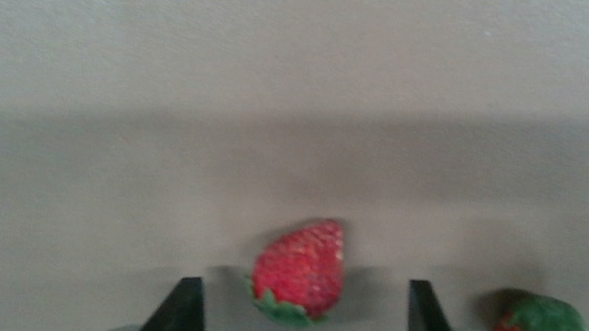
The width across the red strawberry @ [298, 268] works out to 0.030 m.
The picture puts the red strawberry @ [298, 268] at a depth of 0.144 m.
